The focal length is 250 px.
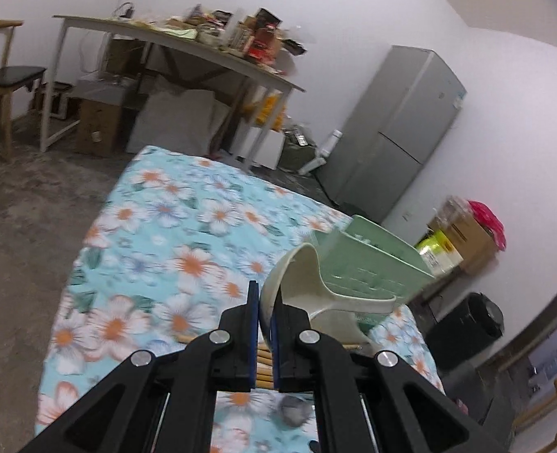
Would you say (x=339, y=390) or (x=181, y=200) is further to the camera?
(x=181, y=200)

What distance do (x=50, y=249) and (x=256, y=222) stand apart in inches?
30.44

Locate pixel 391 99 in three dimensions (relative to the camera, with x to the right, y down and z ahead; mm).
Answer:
(945, -1035, 1735)

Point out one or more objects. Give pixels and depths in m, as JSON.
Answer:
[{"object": "cream ladle", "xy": [304, 281], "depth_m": 0.144}]

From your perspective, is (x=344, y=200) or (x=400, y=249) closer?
(x=400, y=249)

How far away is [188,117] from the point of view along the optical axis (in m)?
1.34

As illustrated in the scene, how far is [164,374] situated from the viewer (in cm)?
6.2

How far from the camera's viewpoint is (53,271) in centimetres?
56.2

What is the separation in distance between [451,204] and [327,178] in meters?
1.18

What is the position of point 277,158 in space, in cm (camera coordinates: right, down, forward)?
(-0.8, -53.5, 192.4)

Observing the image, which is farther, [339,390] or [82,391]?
[82,391]

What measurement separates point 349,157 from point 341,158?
11.2cm

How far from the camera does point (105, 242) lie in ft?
0.80

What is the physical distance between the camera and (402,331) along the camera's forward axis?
39.7 centimetres

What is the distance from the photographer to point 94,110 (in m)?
0.91

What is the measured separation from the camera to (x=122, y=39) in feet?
3.63

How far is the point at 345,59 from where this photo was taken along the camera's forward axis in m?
1.91

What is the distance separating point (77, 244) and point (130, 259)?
711 mm
